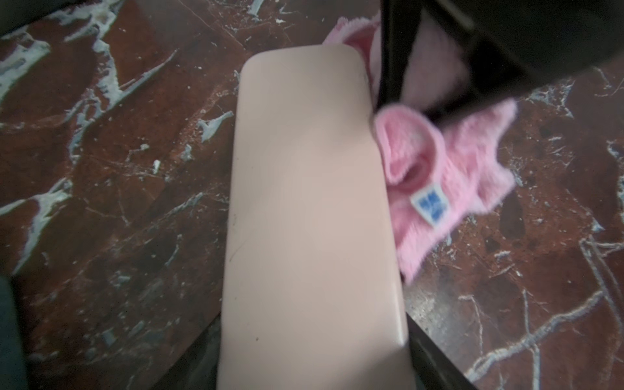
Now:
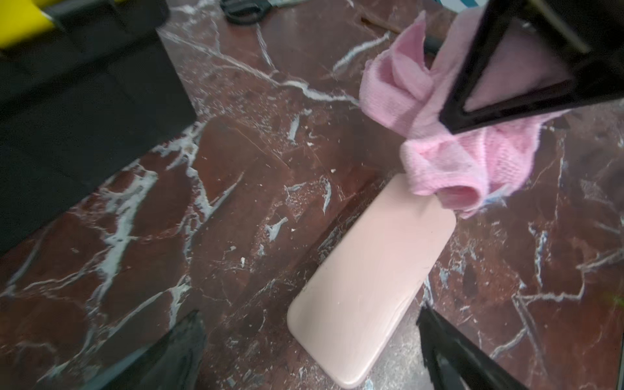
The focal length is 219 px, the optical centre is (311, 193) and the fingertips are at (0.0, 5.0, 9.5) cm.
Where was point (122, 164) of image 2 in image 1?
[3, 31]
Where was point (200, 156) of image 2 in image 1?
[117, 27]
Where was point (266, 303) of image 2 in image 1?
[184, 226]
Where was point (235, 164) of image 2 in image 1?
[166, 40]
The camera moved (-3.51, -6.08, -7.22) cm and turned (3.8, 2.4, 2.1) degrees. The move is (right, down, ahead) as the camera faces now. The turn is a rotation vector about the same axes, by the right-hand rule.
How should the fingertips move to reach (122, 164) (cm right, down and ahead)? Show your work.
In image 1: (3, 31)
Lens distortion: small, but non-square pixels can throw off triangulation
Depth by eye ~ 21.2 cm
Right of the camera ~ -18.4 cm
Down from the camera ~ -2.6 cm
Offset = (right, down, depth) - fingertips = (-18.4, -2.6, 21.2) - (0.0, 5.0, 9.5) = (-18.4, -7.6, 11.7) cm
Between the fingers? no
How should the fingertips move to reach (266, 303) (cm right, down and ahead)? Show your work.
In image 1: (184, 226)
Lens distortion: small
Without the rotation = (184, 226) rotated by (-3.8, -2.4, -2.1) degrees = (171, 247)
Parallax in x = 171 - 266 = -95 px
Pixels from centre = 171 - 311 = -140 px
Depth = (focal length * move right - pixels from centre * move ahead) / parallax = (219 * (-3.51) - (-140) * (-7.22)) / (-95) = (-768.69 - 1010.8) / (-95) = -1779.49 / (-95) = 18.7 cm
Right of the camera ~ -3.8 cm
Down from the camera ~ 8.8 cm
Offset = (right, down, depth) - fingertips = (-3.8, 8.8, 18.7) - (0.0, 5.0, 9.5) = (-3.8, 3.8, 9.2) cm
Between the fingers? no
